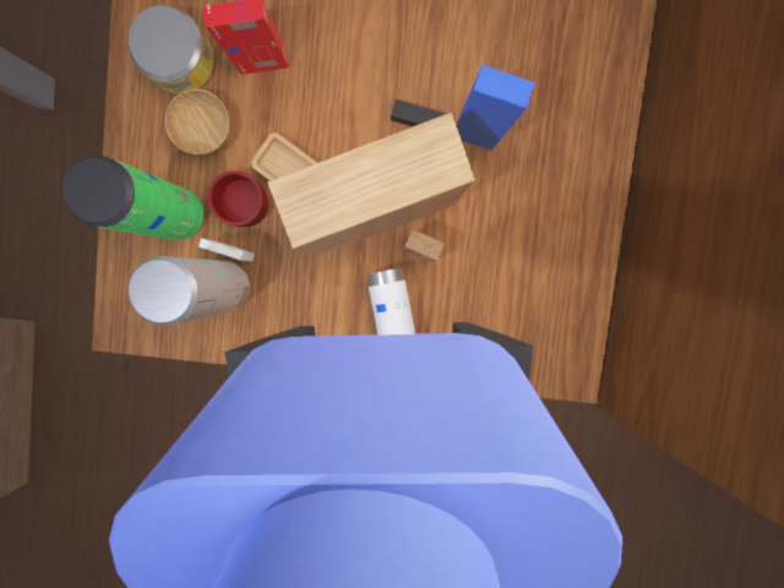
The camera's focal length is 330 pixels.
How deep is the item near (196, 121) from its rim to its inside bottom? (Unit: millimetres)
18
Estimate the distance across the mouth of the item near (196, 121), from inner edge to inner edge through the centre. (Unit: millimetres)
74
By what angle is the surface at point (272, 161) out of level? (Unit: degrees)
0
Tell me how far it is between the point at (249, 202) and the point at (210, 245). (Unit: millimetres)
73
